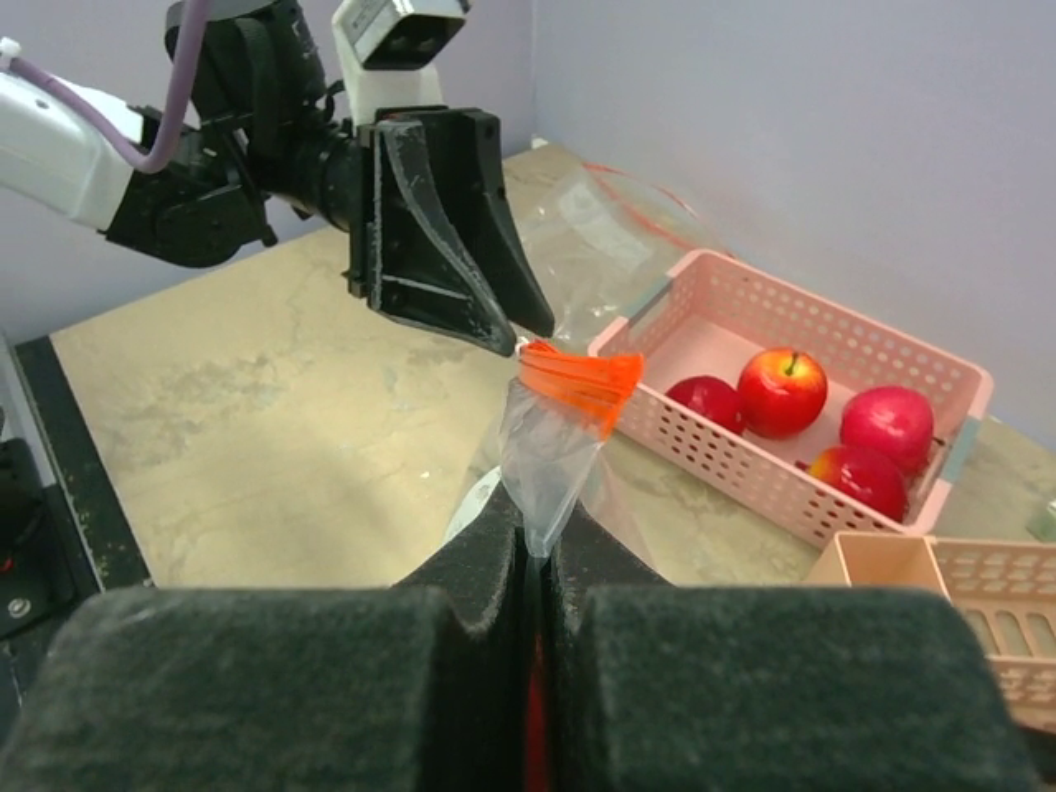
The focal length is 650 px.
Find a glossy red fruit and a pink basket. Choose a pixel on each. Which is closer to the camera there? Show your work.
Glossy red fruit: pixel (705, 395), depth ≈ 54.8 cm
Pink basket: pixel (716, 309), depth ≈ 69.5 cm
Comparison: 54.8 < 69.5
Closer to the camera: glossy red fruit
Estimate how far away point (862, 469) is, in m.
0.50
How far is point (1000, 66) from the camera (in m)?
0.51
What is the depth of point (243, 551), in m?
0.53
